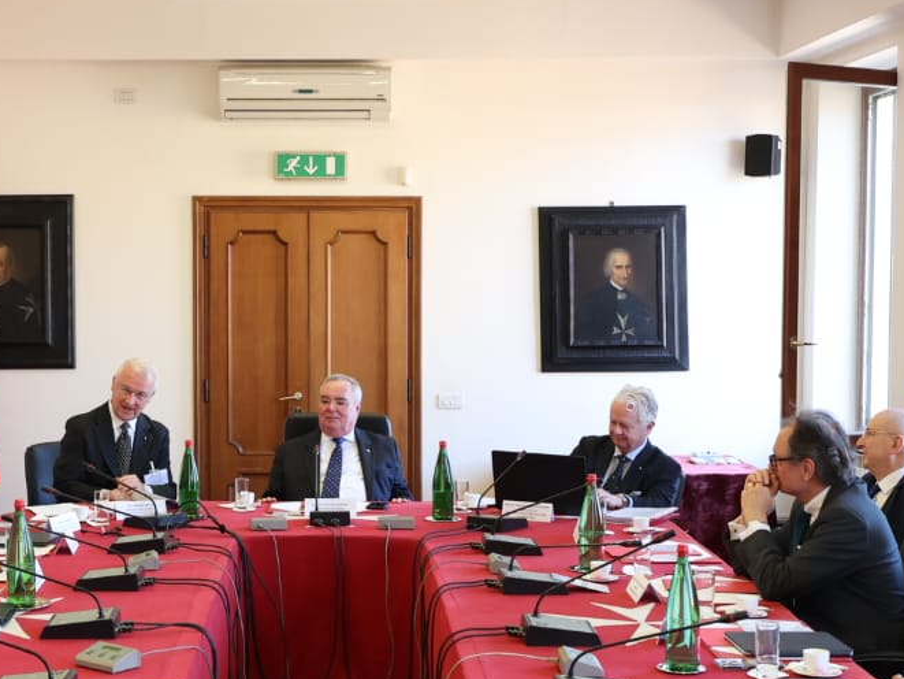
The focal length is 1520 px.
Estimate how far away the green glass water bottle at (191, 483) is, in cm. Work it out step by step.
Edges: (189, 439), (189, 517)
True size parallel to the image plane ≈ 29.8 cm
Size in pixels = 517 − 439 = 78 px
Distance from the camera = focal length × true size / size in pixels = 1520 × 29.8 / 78 = 580.7 cm
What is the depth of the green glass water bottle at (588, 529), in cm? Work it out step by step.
Edges: (596, 480), (579, 570)
True size parallel to the image plane ≈ 30.5 cm
Size in pixels = √((596 − 579)² + (570 − 480)²) = 92 px
Distance from the camera = focal length × true size / size in pixels = 1520 × 30.5 / 92 = 503.9 cm
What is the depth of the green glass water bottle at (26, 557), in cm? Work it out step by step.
Edges: (20, 503), (20, 611)
True size parallel to the image plane ≈ 30.6 cm
Size in pixels = 611 − 503 = 108 px
Distance from the camera = focal length × true size / size in pixels = 1520 × 30.6 / 108 = 430.7 cm
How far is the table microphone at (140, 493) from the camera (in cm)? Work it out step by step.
Edges: (96, 492), (192, 518)
True size parallel to the image plane ≈ 35.9 cm
Size in pixels = √((192 − 96)² + (518 − 492)²) = 99 px
Distance from the camera = focal length × true size / size in pixels = 1520 × 35.9 / 99 = 551.2 cm
